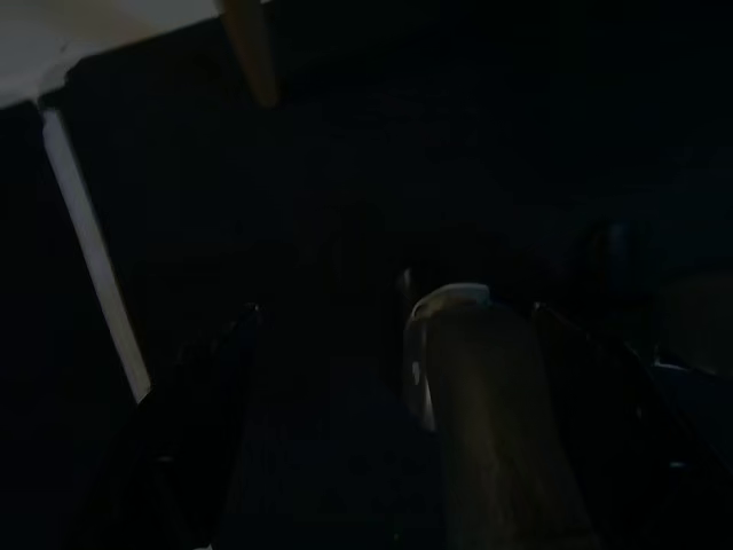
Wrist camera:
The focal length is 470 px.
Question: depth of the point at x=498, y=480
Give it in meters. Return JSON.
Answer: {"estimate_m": 0.115}

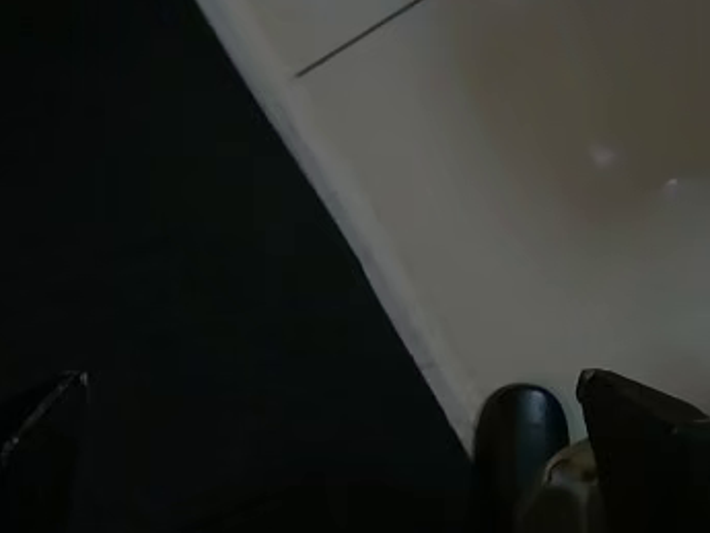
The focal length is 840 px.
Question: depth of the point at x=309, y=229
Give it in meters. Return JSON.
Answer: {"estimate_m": 0.630}

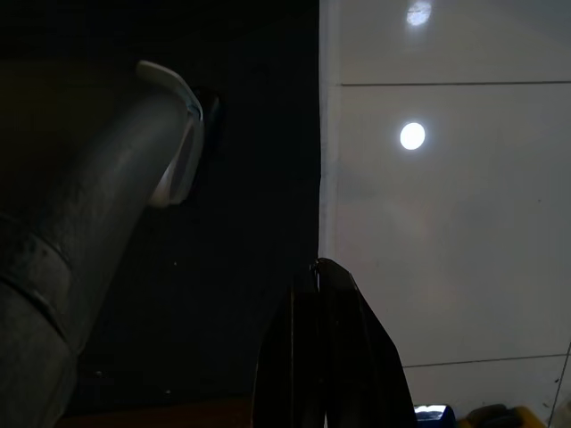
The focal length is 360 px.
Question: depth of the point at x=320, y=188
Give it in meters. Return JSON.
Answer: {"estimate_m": 0.661}

